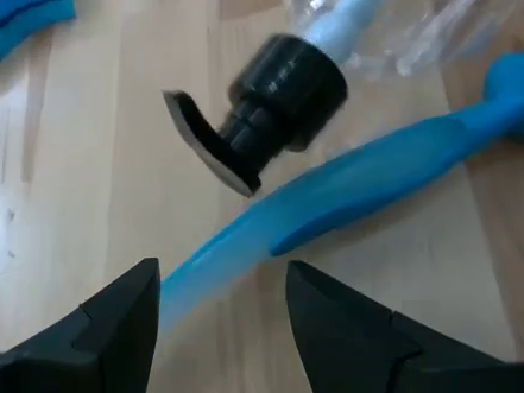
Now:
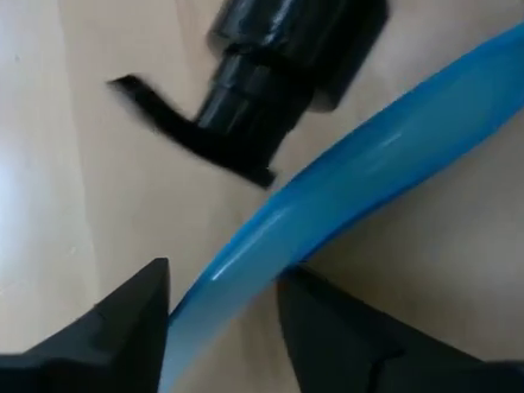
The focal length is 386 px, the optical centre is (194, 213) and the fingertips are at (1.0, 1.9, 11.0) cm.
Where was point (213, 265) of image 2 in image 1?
[200, 252]
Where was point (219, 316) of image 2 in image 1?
[197, 295]
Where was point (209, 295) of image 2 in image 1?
[191, 275]
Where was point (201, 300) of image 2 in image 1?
[184, 280]
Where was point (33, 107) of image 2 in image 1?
[82, 131]
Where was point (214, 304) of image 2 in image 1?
[195, 283]
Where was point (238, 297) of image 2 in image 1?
[214, 281]
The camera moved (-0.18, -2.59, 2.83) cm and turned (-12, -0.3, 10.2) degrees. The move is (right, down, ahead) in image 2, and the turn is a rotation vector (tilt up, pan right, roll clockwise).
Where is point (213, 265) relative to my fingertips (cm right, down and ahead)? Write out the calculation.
Same point in image 1: (200, 252)
Lens distortion: small
With the camera's turn undone = (200, 252) rotated by (12, 0.3, -10.2) degrees = (202, 169)
Parallax in y = 169 - 265 = -96 px
Pixels from centre = 169 - 213 = -44 px
Depth = (focal length * move down - pixels from centre * move ahead) / parallax = (386 * (-2.59) - (-44) * 2.83) / (-96) = (-999.74 - (-124.52)) / (-96) = -875.22 / (-96) = 9.1 cm
Right of the camera = (x - centre x) * depth / focal length = (213 - 194) * 9.1 / 386 = 0.4 cm
Down from the camera = (y - centre y) * depth / focal length = (265 - 213) * 9.1 / 386 = 1.2 cm
Offset = (right, down, depth) - fingertips = (0.4, 1.2, 9.1) - (1.0, 1.9, 11.0) = (-0.6, -0.7, -1.9) cm
Between the fingers? maybe
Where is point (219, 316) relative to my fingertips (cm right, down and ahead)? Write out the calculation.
Same point in image 1: (197, 295)
Lens distortion: small
With the camera's turn undone = (197, 295) rotated by (12, 0.3, -10.2) degrees = (206, 211)
Parallax in y = 211 - 316 = -105 px
Pixels from centre = 211 - 213 = -2 px
Depth = (focal length * move down - pixels from centre * move ahead) / parallax = (386 * (-2.59) - (-2) * 2.83) / (-105) = (-999.74 - (-5.66)) / (-105) = -994.08 / (-105) = 9.5 cm
Right of the camera = (x - centre x) * depth / focal length = (219 - 194) * 9.5 / 386 = 0.6 cm
Down from the camera = (y - centre y) * depth / focal length = (316 - 213) * 9.5 / 386 = 2.5 cm
Offset = (right, down, depth) - fingertips = (0.6, 2.5, 9.5) - (1.0, 1.9, 11.0) = (-0.4, 0.6, -1.5) cm
Between the fingers? yes
